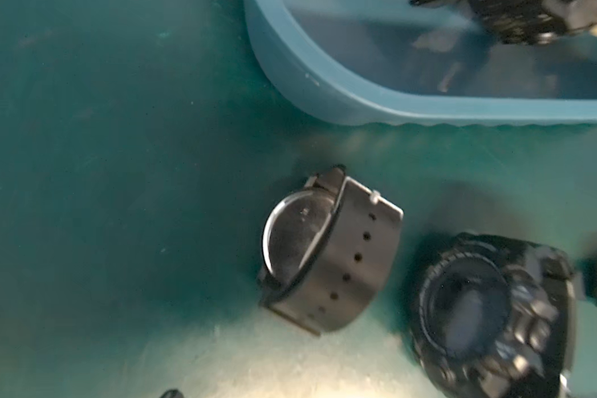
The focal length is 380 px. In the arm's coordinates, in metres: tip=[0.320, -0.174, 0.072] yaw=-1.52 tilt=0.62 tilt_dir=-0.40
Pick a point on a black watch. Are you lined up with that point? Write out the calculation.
Black watch: at (328, 252)
Spot straight below the gripper: (279, 314)
Error right in the picture: about 0.004 m
Error up in the picture: about 0.029 m
Picture right, in the arm's axes = (cos(yaw), sin(yaw)) = (cos(-1.52), sin(-1.52)) = (0.051, -0.999)
Picture up, in the arm's axes = (-sin(yaw), cos(yaw)) = (0.999, 0.051)
Move = error right * picture right + error up * picture up = 0.004 * (0.051, -0.999) + 0.029 * (0.999, 0.051) = (0.029, -0.003) m
New position = tip + move = (0.320, -0.174) + (0.029, -0.003) = (0.349, -0.177) m
Distance to move = sqrt(0.029^2 + (-0.003)^2) = 0.029 m
Lined up (within 0.02 m)? 0.029 >= 0.02, so no
